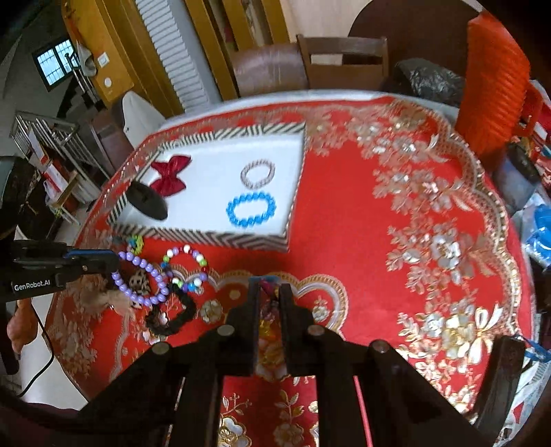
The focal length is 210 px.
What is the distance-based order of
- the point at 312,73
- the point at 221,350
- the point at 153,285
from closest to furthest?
the point at 221,350, the point at 153,285, the point at 312,73

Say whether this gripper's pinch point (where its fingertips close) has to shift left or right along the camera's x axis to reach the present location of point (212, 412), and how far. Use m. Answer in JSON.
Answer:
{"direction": "left", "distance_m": 0.016}

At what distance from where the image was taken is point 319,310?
7.56 inches

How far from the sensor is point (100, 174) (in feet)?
5.96

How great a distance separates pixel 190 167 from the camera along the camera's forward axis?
378 millimetres

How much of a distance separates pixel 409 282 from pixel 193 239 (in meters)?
0.26

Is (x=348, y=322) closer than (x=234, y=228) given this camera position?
Yes

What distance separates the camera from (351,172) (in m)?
0.28

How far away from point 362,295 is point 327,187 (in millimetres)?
153

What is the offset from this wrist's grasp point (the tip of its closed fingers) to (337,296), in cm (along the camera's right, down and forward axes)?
(7.0, 2.5, 6.6)

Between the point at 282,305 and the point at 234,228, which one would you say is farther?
the point at 234,228

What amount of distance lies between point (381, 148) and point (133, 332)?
0.47 m

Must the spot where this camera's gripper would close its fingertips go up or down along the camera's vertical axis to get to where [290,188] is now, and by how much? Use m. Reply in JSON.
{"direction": "up", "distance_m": 0.101}

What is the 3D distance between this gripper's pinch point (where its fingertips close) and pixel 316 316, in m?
0.09

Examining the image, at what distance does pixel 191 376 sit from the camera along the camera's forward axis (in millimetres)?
54

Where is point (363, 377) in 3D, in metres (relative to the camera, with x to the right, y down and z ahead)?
(0.038, 0.056, 0.062)

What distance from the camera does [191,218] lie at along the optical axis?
0.978 ft

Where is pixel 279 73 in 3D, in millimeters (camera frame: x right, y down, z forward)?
(62, -757, 772)

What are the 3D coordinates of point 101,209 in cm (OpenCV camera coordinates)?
(-41.2, -6.3, 40.6)

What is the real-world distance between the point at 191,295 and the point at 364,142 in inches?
14.27

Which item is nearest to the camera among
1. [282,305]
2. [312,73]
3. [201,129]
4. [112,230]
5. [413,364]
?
[282,305]

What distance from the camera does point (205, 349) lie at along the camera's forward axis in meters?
0.07

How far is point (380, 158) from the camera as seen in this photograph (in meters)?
0.29

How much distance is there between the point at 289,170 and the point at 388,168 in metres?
0.16

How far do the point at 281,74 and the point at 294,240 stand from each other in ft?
3.04

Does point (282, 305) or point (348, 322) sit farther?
point (348, 322)

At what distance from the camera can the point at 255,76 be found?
2.659 ft
